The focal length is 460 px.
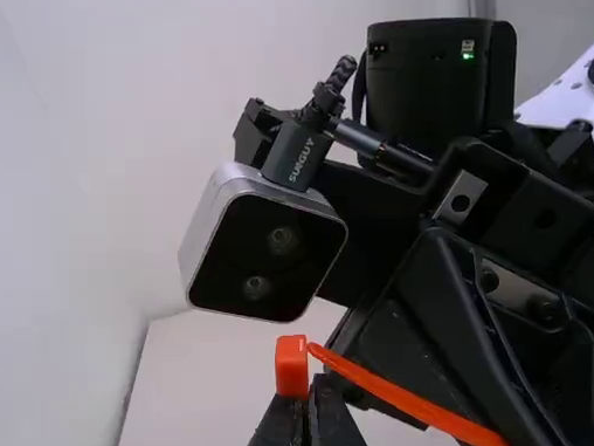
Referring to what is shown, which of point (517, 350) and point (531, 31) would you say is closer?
point (517, 350)

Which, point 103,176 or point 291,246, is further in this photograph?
point 103,176

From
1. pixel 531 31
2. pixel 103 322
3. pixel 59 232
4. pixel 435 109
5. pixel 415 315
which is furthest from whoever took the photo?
pixel 531 31

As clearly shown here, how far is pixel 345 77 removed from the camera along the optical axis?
130 millimetres

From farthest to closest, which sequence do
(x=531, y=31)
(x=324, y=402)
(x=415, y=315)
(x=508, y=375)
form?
(x=531, y=31), (x=415, y=315), (x=508, y=375), (x=324, y=402)

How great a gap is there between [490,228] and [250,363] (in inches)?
27.54

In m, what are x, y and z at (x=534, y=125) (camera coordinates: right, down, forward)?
(0.139, -0.057, 0.264)

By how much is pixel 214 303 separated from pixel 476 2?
0.86 metres

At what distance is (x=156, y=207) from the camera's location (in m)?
0.90

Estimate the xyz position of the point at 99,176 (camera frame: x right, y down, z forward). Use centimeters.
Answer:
(-37.1, -8.8, 86.4)

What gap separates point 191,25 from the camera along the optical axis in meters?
0.79

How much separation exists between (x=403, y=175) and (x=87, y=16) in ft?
2.54

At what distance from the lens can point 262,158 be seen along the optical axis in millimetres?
143

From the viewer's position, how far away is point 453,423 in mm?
97

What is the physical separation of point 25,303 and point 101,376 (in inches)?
7.85

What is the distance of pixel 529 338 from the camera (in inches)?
5.14

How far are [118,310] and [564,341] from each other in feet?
2.84

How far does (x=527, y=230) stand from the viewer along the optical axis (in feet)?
0.47

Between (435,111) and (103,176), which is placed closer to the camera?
(435,111)

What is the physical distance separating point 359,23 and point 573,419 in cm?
83.4

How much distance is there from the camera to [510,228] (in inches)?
5.62

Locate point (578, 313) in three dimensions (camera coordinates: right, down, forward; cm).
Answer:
(8.4, 2.7, 13.3)

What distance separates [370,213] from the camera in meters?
0.16
